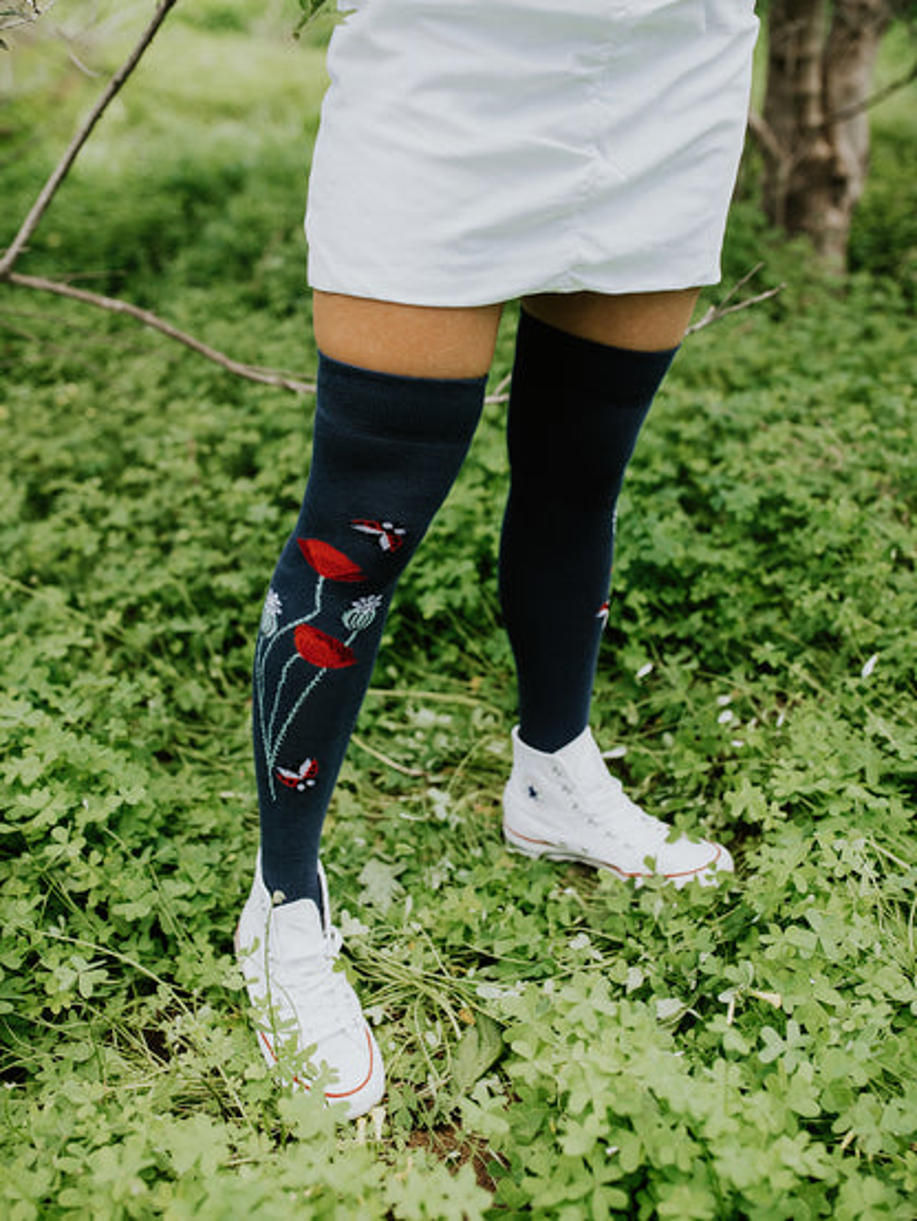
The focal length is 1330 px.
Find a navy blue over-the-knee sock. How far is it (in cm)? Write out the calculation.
Location: (342, 591)
Endpoints: (267, 887), (404, 380)
Apparent size = √((404 − 267)² + (887 − 380)²) = 525 px
Actual size ≈ 43.2 cm
Depth = focal length × actual size ÷ apparent size = 1330 × 43.2 ÷ 525 = 109.4 cm
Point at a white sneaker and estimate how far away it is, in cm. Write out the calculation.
Location: (307, 997)
Endpoints: (259, 858), (362, 1114)
Apparent size = √((362 − 259)² + (1114 − 858)²) = 276 px
Actual size ≈ 25.6 cm
Depth = focal length × actual size ÷ apparent size = 1330 × 25.6 ÷ 276 = 123.4 cm
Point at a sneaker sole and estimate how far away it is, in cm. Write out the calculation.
Location: (607, 867)
Endpoints: (508, 845), (730, 871)
Apparent size = √((730 − 508)² + (871 − 845)²) = 224 px
Actual size ≈ 25.0 cm
Depth = focal length × actual size ÷ apparent size = 1330 × 25.0 ÷ 224 = 148.4 cm
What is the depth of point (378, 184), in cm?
96.7
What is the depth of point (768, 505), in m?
1.856
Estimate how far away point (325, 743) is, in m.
1.159
